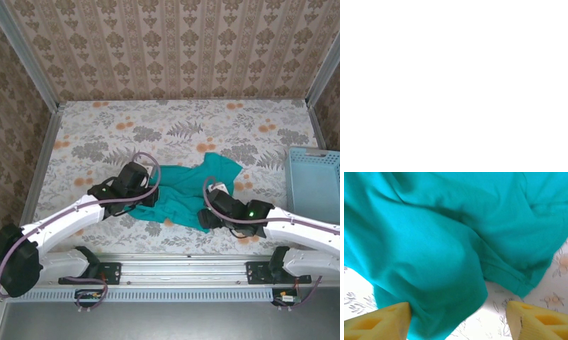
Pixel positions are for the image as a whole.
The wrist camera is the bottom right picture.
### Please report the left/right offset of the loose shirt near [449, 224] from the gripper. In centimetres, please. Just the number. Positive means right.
-0.7

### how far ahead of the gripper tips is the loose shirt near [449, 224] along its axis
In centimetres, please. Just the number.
5.1

